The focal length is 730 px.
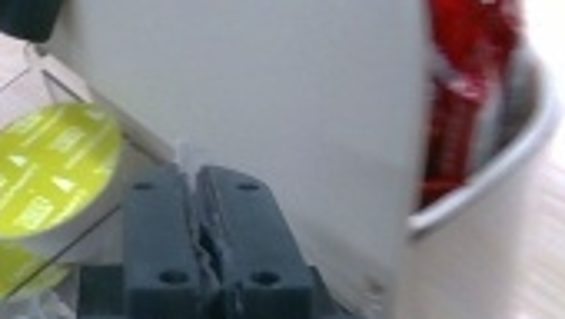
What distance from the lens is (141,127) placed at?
0.201 metres

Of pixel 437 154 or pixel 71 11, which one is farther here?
pixel 71 11

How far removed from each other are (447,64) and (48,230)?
0.369 ft

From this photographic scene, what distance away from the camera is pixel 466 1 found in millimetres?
160

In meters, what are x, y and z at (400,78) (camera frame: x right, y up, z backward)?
(0.018, 0.013, -0.123)

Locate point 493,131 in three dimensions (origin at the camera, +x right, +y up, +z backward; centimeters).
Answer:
(4.1, 0.5, -15.6)

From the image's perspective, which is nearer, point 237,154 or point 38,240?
point 237,154

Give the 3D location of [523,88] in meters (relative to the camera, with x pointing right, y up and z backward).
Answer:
(0.049, 0.015, -0.167)

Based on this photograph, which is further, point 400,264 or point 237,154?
point 237,154

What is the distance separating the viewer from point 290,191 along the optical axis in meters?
0.152

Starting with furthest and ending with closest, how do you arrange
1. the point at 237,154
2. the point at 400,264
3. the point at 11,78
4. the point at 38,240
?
the point at 11,78 > the point at 38,240 > the point at 237,154 > the point at 400,264

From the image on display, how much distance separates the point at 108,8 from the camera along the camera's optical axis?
19.1 centimetres

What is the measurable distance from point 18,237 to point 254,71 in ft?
0.298

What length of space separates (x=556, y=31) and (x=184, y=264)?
39.4 cm

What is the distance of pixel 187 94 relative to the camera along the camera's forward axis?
17.4cm

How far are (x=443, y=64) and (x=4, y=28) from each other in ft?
0.389

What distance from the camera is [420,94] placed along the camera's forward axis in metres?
0.122

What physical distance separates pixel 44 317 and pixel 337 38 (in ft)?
0.387

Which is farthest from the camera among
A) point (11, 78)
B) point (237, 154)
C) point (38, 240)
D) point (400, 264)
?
point (11, 78)

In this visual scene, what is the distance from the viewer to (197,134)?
7.00 inches

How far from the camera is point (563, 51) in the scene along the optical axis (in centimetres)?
42.0

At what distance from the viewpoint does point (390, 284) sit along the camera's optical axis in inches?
5.59
